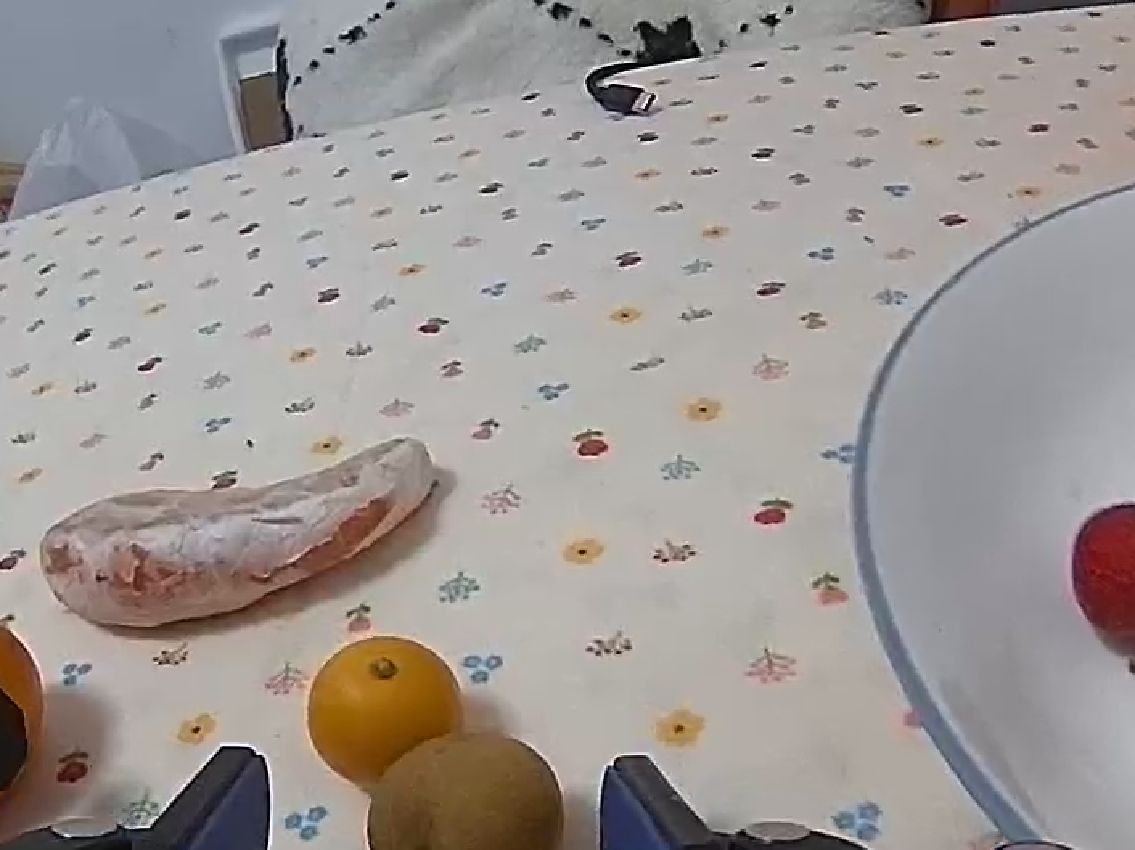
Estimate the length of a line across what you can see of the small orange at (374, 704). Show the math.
Actual span ≈ 2.5 cm
Opposite edges: (312, 745), (443, 661)
Span in the image = √((443 - 312)² + (745 - 661)²) = 156 px
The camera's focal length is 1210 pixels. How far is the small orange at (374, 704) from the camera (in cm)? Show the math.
Distance from the camera = focal length × actual span / span in the image = 1210 × 2.5 / 156 = 19.4 cm
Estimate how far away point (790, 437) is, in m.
0.24
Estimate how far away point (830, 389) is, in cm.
24.7
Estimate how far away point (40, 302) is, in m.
0.41
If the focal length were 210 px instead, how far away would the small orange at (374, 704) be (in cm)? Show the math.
Distance from the camera = focal length × actual span / span in the image = 210 × 2.5 / 156 = 3.4 cm
